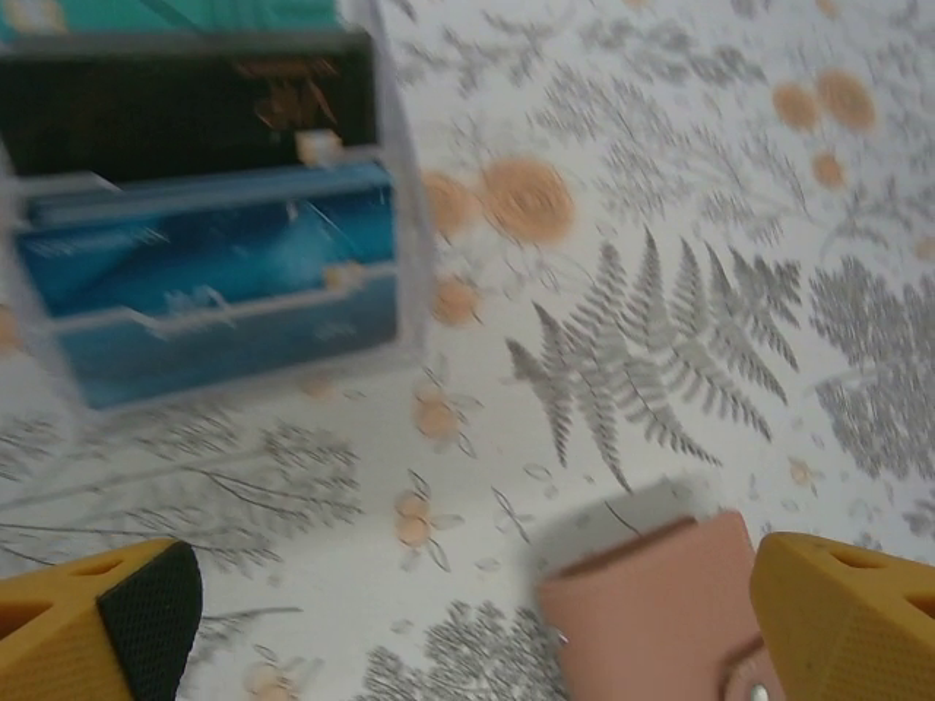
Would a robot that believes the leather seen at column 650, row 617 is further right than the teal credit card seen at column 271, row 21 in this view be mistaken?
No.

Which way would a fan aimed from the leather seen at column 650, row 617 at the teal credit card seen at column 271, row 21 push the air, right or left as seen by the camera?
Left.

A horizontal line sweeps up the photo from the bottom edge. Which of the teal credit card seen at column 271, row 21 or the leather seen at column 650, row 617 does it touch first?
The leather.

